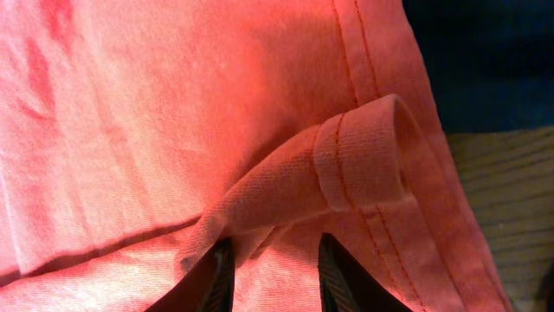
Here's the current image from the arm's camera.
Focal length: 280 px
Question: What's the horizontal offset of the stitched hem at pixel <331, 165> from the tool tip in this view? No need to be exact.
Answer: Right by 0.02 metres

Question: What's the horizontal offset of the navy cloth at pixel <485, 60> from the tool tip in this view? No need to be exact.
Answer: Right by 0.06 metres

Question: Work out whether, in its camera frame, the gripper shifts up or down to point straight at the stitched hem at pixel <331, 165>.
Answer: Up

Question: Is the gripper going to be short of the navy cloth at pixel <485, 60> even after moving 0.008 metres in the direction it points?
Answer: Yes

